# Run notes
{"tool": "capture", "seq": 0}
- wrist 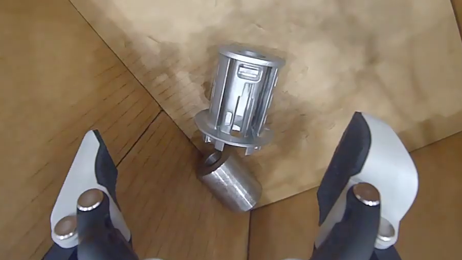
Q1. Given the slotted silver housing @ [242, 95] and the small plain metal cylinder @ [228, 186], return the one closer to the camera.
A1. The slotted silver housing

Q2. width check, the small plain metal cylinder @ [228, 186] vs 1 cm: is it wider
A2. Yes

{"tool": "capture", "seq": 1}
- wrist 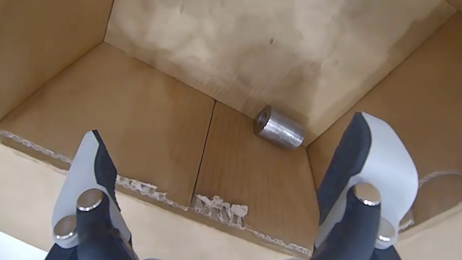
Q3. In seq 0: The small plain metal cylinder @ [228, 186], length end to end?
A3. 5.6 cm

